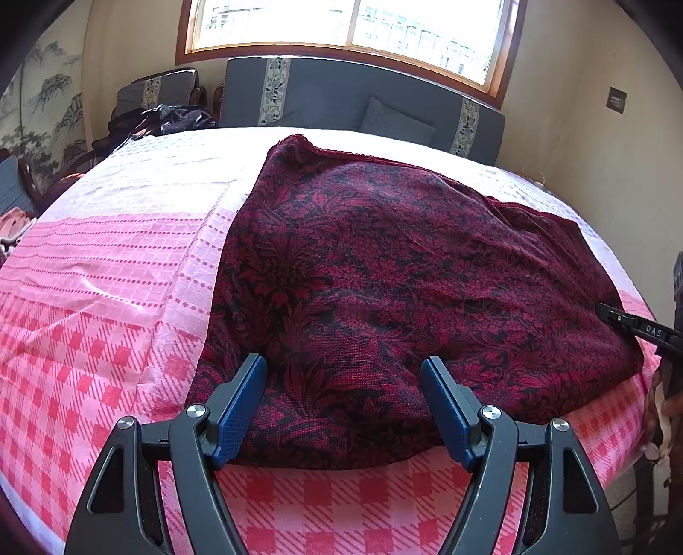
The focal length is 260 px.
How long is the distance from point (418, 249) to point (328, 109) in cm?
114.0

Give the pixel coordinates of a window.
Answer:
(341, 25)

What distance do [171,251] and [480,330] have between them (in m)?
0.210

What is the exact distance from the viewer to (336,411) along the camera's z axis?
0.294 feet

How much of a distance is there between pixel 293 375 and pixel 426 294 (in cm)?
7.5

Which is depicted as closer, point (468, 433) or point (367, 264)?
point (468, 433)

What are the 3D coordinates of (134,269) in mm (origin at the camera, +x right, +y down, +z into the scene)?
(-152, -14, 150)

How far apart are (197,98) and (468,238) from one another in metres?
1.329

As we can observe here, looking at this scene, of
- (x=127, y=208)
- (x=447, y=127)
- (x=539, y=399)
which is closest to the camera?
(x=539, y=399)

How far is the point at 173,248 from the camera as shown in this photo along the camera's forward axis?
0.563 feet

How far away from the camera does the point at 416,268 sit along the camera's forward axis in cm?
13.8

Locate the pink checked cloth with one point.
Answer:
[86, 299]

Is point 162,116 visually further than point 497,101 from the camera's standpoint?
No

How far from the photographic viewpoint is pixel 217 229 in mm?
187

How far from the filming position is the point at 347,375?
0.092 m

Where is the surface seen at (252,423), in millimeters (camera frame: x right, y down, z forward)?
(-33, 50, 85)

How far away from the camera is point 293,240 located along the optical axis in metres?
0.131

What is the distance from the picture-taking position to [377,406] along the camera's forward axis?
0.287 feet

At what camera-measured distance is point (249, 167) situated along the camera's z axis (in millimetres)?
286
